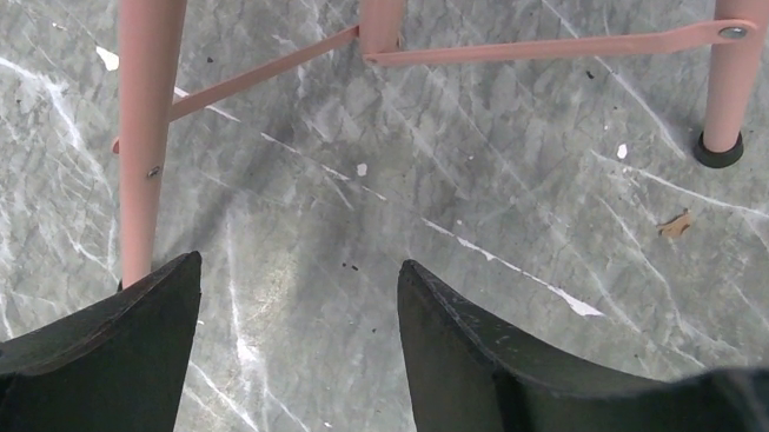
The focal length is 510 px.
how far is the pink leg at <152, 60> off the gripper centerline, left or right? [mm] Just the number. Use signs: + is right. -36
Does the TCP fall short of the pink leg at <152, 60> after 50 mm along its heading? (yes/no) No.
